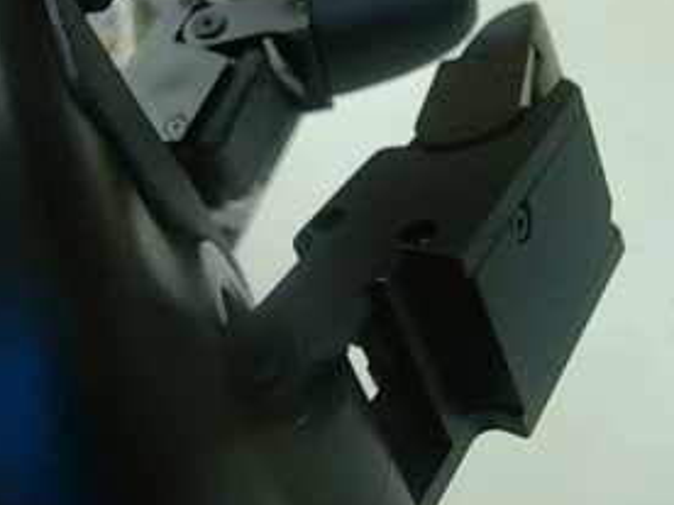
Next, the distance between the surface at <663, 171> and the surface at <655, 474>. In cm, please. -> around 11.3 centimetres
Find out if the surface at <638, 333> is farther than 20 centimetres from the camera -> yes
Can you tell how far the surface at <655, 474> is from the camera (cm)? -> around 28.6 centimetres
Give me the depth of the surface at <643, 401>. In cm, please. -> around 29.5 centimetres
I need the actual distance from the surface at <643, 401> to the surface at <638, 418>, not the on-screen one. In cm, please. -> around 0.7 centimetres
